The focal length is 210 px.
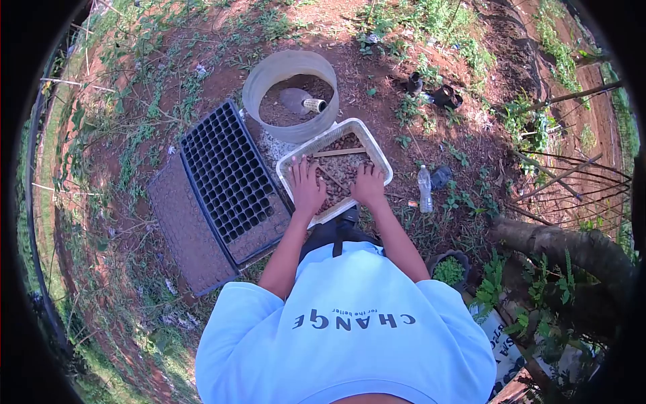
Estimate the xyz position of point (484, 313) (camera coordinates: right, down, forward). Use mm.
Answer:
(877, 632, 812)

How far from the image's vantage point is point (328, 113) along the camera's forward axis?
49.8 cm

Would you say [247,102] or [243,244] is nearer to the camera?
[247,102]

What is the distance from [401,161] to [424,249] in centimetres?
62.1

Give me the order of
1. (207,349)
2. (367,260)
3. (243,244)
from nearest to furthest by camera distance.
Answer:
(207,349) < (367,260) < (243,244)

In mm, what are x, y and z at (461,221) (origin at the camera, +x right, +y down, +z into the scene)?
(923, 126, 1255)

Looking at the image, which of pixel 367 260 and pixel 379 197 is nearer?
pixel 367 260

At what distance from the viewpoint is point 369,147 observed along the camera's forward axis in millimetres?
601

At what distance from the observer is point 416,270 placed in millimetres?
381

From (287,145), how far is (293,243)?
349 mm

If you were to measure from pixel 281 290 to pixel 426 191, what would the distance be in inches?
46.13

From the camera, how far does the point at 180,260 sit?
651mm

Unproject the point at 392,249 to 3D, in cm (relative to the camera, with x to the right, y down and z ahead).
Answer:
(13.4, 10.0, 42.9)

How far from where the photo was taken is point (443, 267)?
3.523 feet

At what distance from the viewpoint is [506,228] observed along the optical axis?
1.002m

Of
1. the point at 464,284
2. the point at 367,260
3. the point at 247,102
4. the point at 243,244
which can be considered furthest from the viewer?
the point at 464,284

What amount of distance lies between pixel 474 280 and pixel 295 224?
1.412 m

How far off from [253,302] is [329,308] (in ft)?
0.431

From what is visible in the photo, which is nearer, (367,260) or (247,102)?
(367,260)

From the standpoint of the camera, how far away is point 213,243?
64.1cm

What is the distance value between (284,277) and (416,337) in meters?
0.294

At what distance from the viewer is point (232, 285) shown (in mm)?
326

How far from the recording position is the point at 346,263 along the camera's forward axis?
1.330 feet
